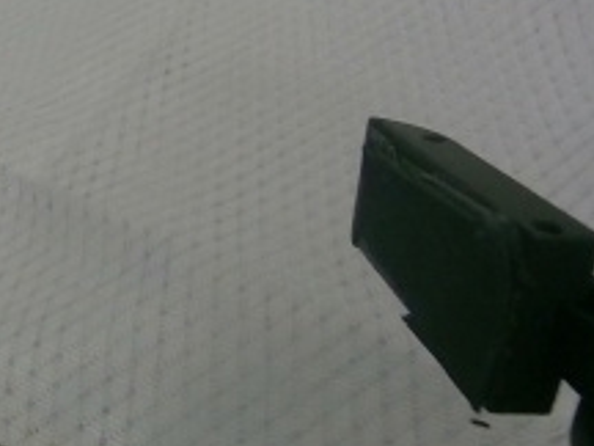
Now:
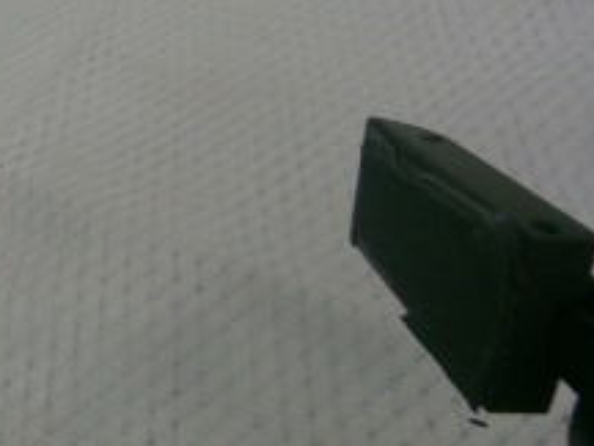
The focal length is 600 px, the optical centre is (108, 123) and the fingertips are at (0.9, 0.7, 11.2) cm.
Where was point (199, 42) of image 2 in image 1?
[282, 58]
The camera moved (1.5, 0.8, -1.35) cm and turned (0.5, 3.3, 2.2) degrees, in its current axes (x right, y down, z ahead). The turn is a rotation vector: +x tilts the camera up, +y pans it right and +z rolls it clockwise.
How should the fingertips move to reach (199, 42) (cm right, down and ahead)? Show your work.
Match in image 1: (282, 58)
Lens distortion: small
Without the rotation = (282, 58) rotated by (-0.5, -3.3, -2.2) degrees = (243, 58)
Disparity in x = 243 - 199 = 44 px
Pixels from centre = 243 - 108 = 135 px
Depth = (focal length * move right - pixels from centre * move ahead) / disparity = (600 * 1.5 - 135 * (-1.35)) / 44 = (900 - (-182.25)) / 44 = 1082.25 / 44 = 24.6 cm
Right of the camera = (x - centre x) * depth / focal length = (199 - 108) * 24.6 / 600 = 3.7 cm
Down from the camera = (y - centre y) * depth / focal length = (42 - 123) * 24.6 / 600 = -3.3 cm
Offset = (right, down, depth) - fingertips = (3.7, -3.3, 24.6) - (0.9, 0.7, 11.2) = (2.8, -4.0, 13.4) cm
Between the fingers? no
